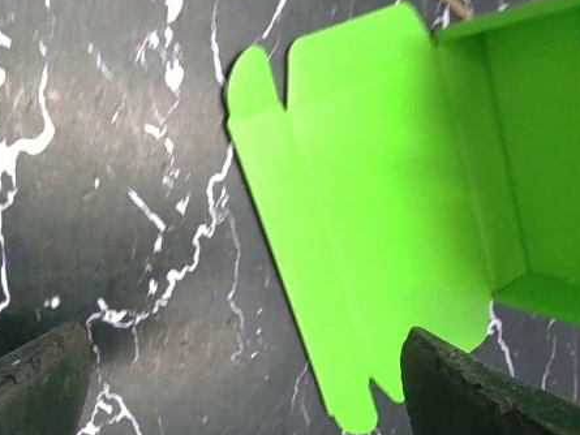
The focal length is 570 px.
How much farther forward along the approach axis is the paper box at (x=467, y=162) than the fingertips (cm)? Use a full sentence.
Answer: The paper box at (x=467, y=162) lies ahead of the gripper tips, along the gripper axis, by 11.1 centimeters.
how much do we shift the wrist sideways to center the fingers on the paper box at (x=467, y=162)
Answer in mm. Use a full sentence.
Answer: The TCP must translate sideways to align with the paper box at (x=467, y=162), by 97 millimeters to the right.
